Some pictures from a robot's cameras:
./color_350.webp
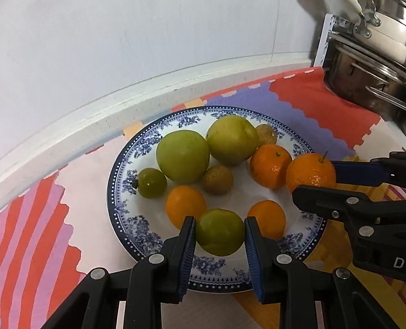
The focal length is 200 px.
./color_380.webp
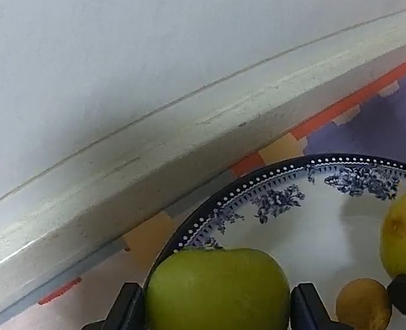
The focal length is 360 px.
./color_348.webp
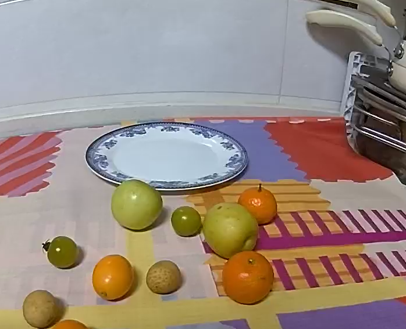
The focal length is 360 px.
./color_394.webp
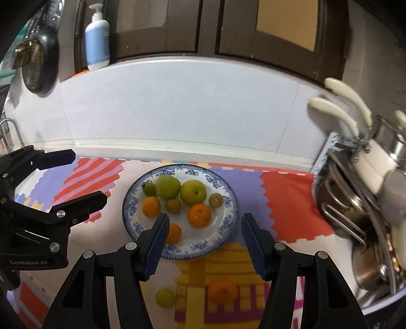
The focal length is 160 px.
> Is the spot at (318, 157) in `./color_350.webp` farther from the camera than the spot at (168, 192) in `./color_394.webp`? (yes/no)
no
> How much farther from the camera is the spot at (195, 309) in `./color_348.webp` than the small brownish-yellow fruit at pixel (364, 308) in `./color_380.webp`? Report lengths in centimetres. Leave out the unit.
12.8
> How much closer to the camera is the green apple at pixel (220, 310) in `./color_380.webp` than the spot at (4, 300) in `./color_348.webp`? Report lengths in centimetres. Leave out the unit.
15.3
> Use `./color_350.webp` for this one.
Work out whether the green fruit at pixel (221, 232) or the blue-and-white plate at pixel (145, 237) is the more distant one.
blue-and-white plate
